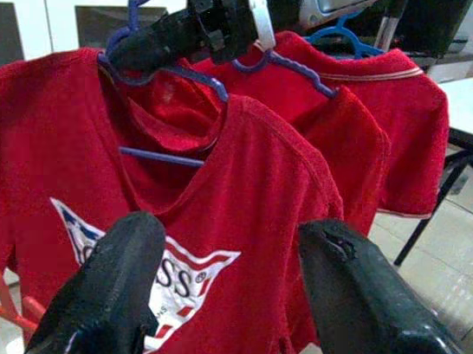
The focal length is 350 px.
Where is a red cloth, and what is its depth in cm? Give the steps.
Position in the image: (42, 180)
Edge pixels: (7, 66), (300, 349)
Size in pixels = √((300 - 7)² + (349 - 66)²) = 407 px
Real size ≈ 41.2 cm
Depth = focal length × real size / size in pixels = 350 × 41.2 / 407 = 35.4 cm
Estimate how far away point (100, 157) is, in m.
0.311
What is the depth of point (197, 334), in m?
0.418
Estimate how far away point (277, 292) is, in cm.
34.6
